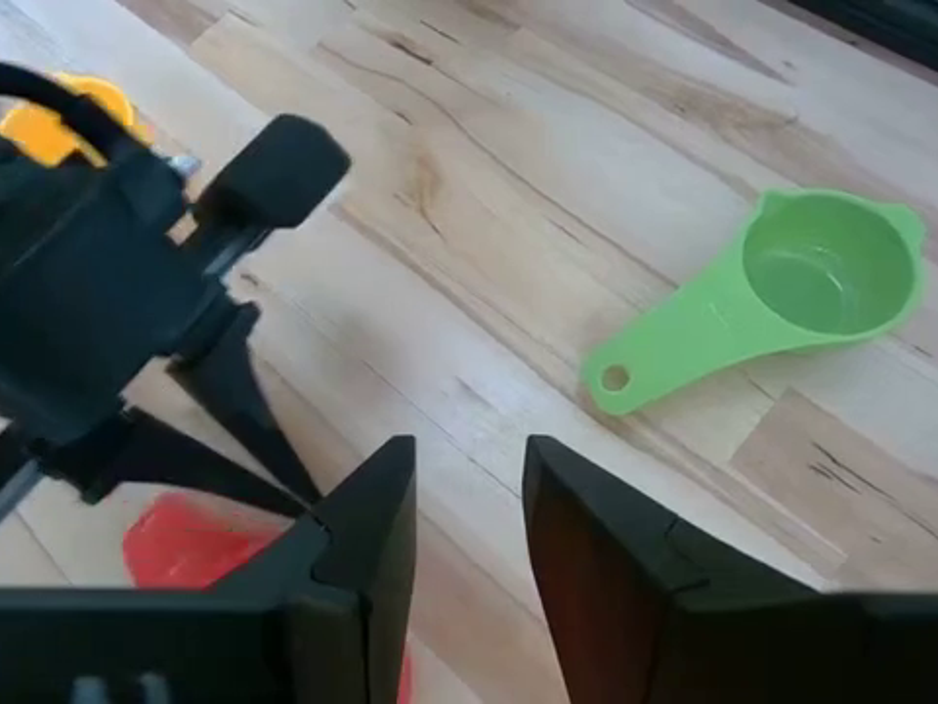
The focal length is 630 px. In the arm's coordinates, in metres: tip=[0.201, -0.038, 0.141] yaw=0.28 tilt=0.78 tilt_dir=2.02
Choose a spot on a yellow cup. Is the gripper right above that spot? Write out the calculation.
Yellow cup: at (42, 133)
Going straight down, the gripper lands at: (508, 556)
Offset right in the image ~ -0.222 m
Offset up in the image ~ 0.204 m
Image right, in the arm's axes = (cos(yaw), sin(yaw)) = (cos(0.28), sin(0.28)) = (0.961, 0.276)
Image up, in the arm's axes = (-sin(yaw), cos(yaw)) = (-0.276, 0.961)
Move = offset right * image right + offset up * image up = -0.222 * (0.961, 0.276) + 0.204 * (-0.276, 0.961) = (-0.270, 0.135) m
New position = tip + move = (0.201, -0.038) + (-0.270, 0.135) = (-0.069, 0.097) m
Length of the move = sqrt((-0.270)**2 + 0.135**2) = 0.302 m
Lined up (within 0.02 m)? 0.302 >= 0.02, so no
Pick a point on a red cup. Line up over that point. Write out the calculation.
Red cup: at (180, 538)
Going straight down, the gripper lands at: (508, 556)
Offset right in the image ~ -0.128 m
Offset up in the image ~ 0.007 m
Image right, in the arm's axes = (cos(yaw), sin(yaw)) = (cos(0.28), sin(0.28)) = (0.961, 0.276)
Image up, in the arm's axes = (-sin(yaw), cos(yaw)) = (-0.276, 0.961)
Move = offset right * image right + offset up * image up = -0.128 * (0.961, 0.276) + 0.007 * (-0.276, 0.961) = (-0.125, -0.029) m
New position = tip + move = (0.201, -0.038) + (-0.125, -0.029) = (0.076, -0.067) m
Length of the move = sqrt((-0.125)**2 + (-0.029)**2) = 0.128 m
Lined up to begin with (within 0.02 m)? 0.128 >= 0.02, so no
